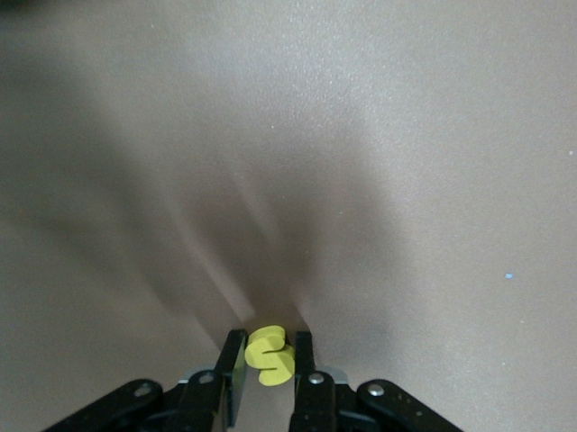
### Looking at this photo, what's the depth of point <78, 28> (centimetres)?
12.8 cm or so.

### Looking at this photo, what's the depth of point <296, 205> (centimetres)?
14.2 cm or so.

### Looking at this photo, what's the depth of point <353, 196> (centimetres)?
14.1 cm or so.

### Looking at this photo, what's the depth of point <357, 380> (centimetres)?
16.1 cm or so.

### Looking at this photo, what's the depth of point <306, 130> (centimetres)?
13.5 cm or so.

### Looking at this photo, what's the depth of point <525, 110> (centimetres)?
13.2 cm or so.

